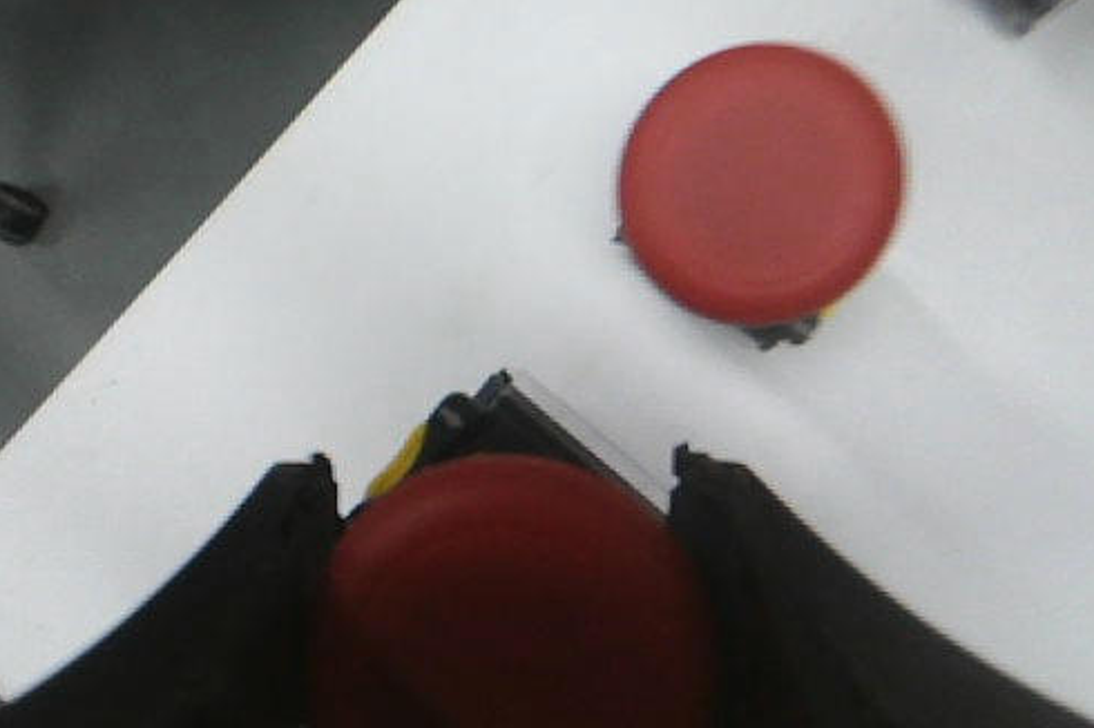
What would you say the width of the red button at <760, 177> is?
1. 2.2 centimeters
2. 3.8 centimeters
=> 2. 3.8 centimeters
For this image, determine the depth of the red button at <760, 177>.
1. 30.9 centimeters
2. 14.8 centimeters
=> 2. 14.8 centimeters
